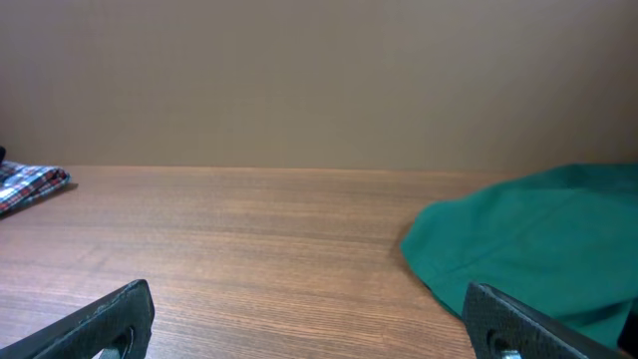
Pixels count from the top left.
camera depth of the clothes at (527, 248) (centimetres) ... 33.0
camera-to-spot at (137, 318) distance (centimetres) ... 8.6
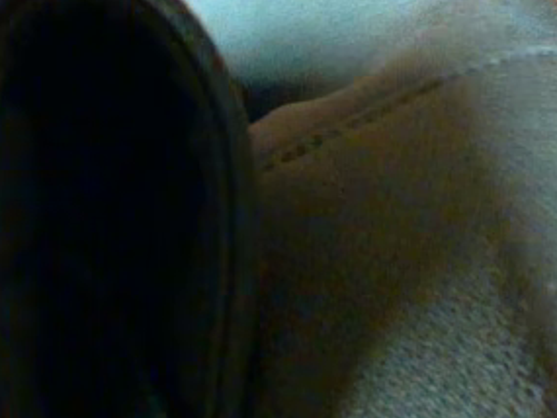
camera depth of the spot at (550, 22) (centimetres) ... 19.3
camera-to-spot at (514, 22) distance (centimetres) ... 19.4
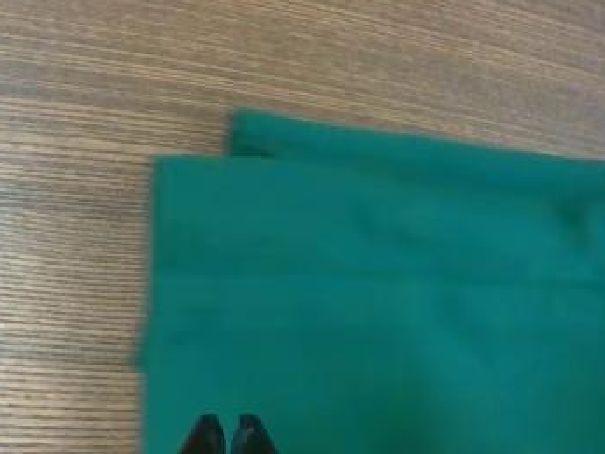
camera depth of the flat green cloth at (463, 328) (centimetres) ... 24.8
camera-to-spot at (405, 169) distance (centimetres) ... 25.5
